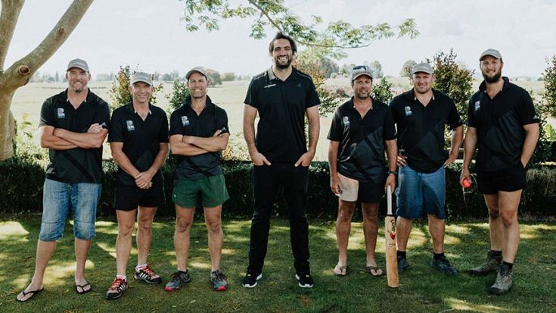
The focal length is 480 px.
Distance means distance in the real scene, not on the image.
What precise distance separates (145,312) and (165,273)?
964mm

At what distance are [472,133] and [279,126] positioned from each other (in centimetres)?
204

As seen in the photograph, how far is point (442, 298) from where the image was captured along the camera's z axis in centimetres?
433

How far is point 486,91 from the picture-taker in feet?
15.5

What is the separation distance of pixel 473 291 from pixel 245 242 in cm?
292

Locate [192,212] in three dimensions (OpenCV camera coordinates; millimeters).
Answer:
(-825, 540, 4609)

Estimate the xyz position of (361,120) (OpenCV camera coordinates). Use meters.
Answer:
(0.83, -0.35, 4.73)

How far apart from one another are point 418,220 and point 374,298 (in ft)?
10.4

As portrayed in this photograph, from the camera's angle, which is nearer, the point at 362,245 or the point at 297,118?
the point at 297,118

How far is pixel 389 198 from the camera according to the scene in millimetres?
4695

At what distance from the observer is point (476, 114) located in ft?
15.6

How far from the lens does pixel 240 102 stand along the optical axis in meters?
29.4

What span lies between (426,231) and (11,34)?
6.56 m

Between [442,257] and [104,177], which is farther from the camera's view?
[104,177]

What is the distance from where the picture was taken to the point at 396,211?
5.42 metres

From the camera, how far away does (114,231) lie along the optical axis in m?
7.00

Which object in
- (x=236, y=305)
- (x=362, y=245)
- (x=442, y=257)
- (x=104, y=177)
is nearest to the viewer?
(x=236, y=305)

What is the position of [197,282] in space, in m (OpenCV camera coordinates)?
(-0.81, 1.26, 4.80)

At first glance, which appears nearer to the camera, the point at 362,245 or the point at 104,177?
the point at 362,245

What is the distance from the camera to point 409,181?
16.1ft

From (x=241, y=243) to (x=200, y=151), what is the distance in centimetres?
222

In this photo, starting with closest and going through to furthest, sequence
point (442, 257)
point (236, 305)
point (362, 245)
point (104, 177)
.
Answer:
point (236, 305) → point (442, 257) → point (362, 245) → point (104, 177)

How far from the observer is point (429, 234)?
646cm
